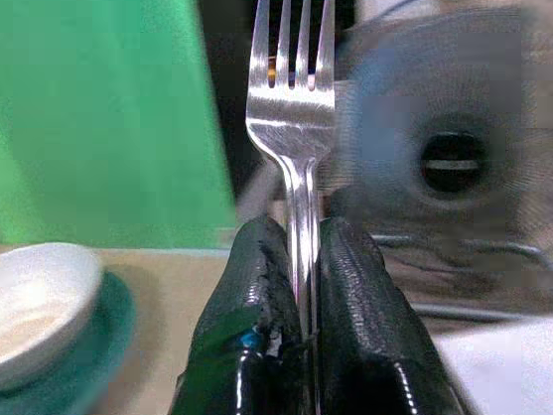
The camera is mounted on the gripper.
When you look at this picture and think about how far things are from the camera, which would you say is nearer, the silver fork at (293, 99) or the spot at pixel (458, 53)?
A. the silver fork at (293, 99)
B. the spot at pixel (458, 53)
A
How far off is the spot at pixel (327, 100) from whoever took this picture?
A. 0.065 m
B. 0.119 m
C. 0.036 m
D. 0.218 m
B
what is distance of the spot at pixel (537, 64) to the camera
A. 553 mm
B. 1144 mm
A
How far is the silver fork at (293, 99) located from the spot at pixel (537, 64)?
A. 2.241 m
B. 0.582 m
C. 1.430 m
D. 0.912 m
B
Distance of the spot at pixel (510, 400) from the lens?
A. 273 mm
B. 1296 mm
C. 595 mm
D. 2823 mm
A
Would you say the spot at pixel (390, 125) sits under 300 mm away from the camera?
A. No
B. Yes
A
